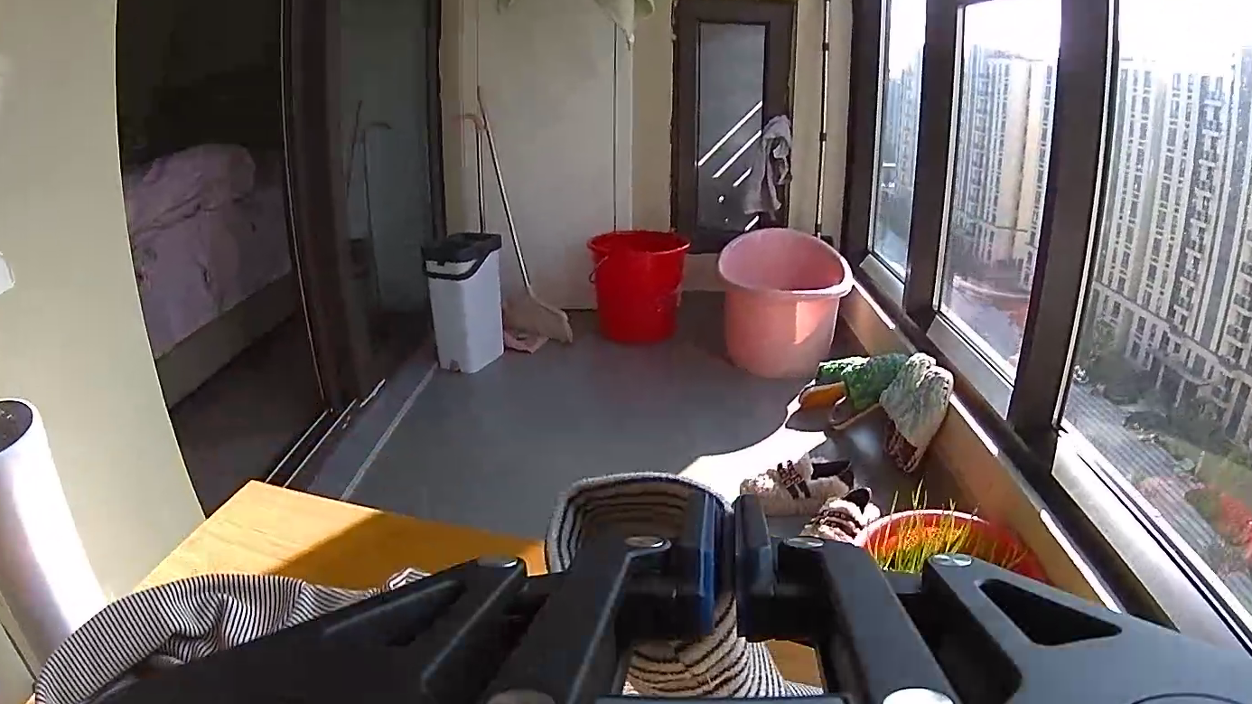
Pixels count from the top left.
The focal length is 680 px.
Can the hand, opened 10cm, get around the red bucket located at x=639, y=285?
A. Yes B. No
B. No

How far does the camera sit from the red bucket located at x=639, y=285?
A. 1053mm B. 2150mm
B. 2150mm

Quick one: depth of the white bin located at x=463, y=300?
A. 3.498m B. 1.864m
B. 1.864m

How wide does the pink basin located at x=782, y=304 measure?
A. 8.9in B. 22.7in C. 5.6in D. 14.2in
D. 14.2in

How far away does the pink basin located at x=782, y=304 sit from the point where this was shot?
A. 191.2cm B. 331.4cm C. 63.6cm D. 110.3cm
A. 191.2cm

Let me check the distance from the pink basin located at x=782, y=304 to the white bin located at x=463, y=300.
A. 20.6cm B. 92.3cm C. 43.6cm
B. 92.3cm

